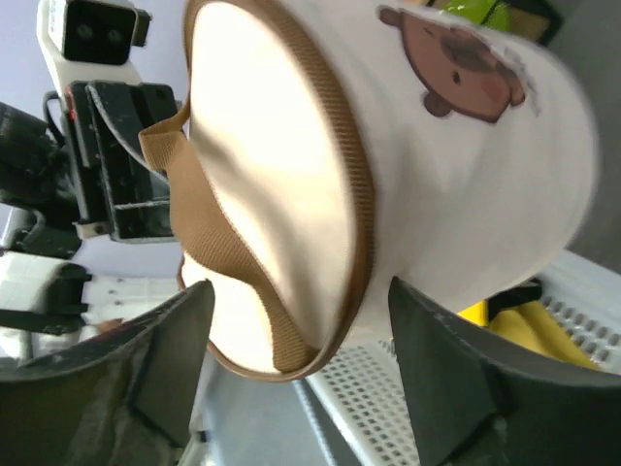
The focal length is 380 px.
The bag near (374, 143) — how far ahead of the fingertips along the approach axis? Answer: Approximately 1.6 cm
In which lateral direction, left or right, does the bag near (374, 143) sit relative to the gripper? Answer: Right
